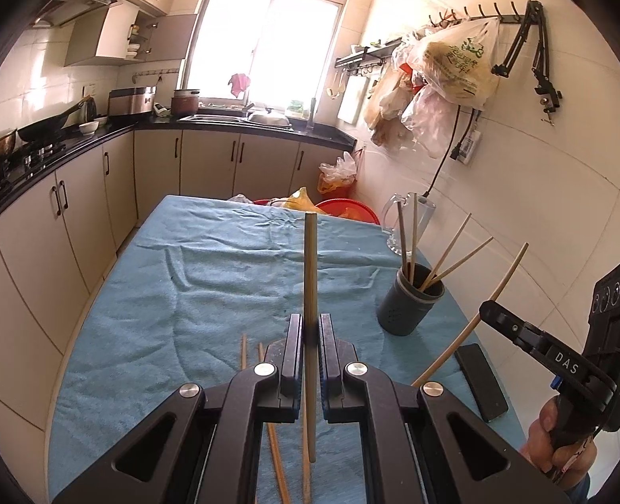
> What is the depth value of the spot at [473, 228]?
Approximately 58.0 centimetres.
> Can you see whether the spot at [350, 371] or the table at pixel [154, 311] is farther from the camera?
The table at pixel [154, 311] is further away.
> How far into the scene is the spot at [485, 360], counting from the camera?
34.5 centimetres from the camera.
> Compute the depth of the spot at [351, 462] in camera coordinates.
About 19.3 centimetres from the camera.
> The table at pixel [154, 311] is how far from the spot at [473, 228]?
The distance is about 76.0 centimetres.
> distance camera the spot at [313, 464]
18.5 centimetres, roughly.
